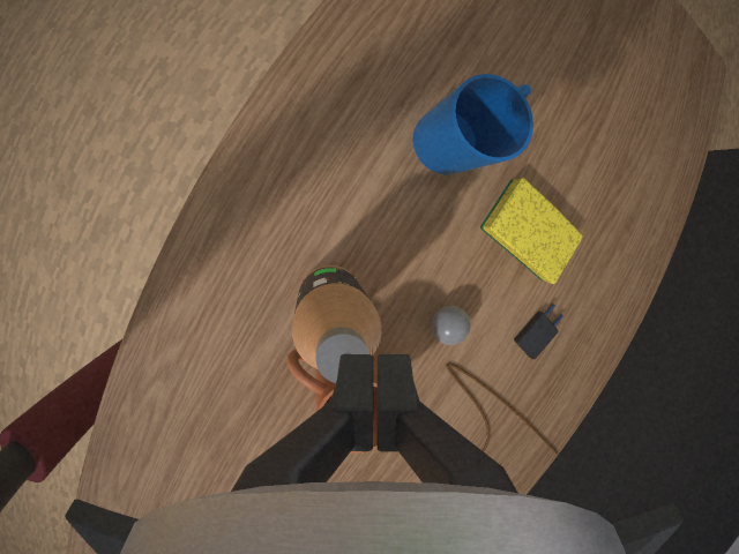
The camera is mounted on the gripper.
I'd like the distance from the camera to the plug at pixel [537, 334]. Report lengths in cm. 40.1cm.
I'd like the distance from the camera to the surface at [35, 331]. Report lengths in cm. 115.3cm.
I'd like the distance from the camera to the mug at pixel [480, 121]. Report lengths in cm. 33.9cm.
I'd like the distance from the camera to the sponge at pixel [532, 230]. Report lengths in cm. 36.7cm.
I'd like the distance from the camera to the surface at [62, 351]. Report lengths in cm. 118.5cm.
